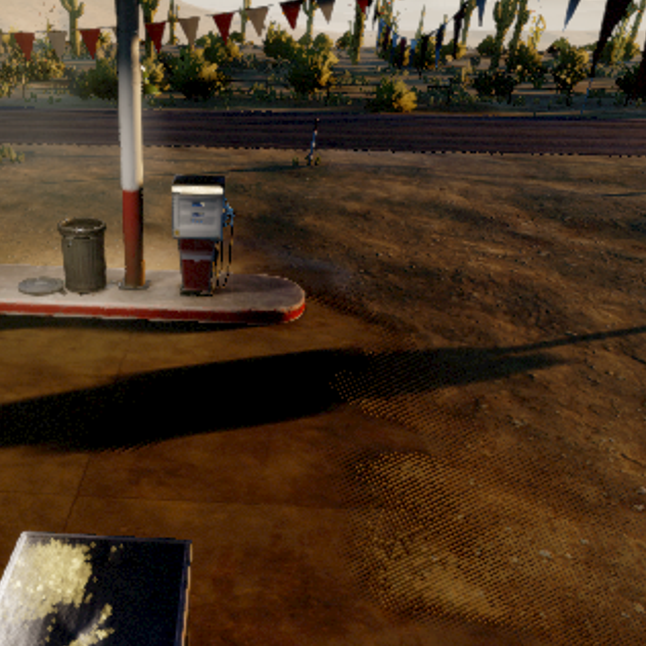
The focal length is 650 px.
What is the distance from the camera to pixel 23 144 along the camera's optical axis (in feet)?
59.7

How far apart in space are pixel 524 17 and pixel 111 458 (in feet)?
160

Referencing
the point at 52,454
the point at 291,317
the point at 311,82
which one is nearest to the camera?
the point at 52,454

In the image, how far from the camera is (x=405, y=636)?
4359 mm

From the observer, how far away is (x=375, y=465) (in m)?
6.20

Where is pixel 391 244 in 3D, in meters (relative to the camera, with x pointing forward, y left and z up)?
(12.39, -1.12, 1.35)

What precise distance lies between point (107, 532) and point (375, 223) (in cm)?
956

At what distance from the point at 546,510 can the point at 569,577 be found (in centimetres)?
83

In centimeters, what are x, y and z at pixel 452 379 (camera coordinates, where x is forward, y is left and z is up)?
(800, -144, -70)

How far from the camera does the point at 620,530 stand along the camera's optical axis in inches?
228

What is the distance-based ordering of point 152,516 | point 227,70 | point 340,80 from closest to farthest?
point 152,516 → point 340,80 → point 227,70

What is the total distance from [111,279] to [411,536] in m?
6.02

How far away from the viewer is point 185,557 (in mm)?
2403

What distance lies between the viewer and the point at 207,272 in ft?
29.4

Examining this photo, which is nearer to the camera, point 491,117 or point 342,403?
point 342,403

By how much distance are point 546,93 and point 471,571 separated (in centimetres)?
3709

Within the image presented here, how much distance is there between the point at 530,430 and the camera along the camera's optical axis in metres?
7.12

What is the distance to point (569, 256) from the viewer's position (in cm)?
1249

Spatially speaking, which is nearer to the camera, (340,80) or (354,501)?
(354,501)

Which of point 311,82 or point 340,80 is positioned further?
point 340,80

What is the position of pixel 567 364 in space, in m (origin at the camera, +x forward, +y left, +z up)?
(8.56, -2.85, -0.57)

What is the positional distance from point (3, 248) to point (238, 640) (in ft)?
29.2

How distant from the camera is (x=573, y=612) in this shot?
4869 millimetres
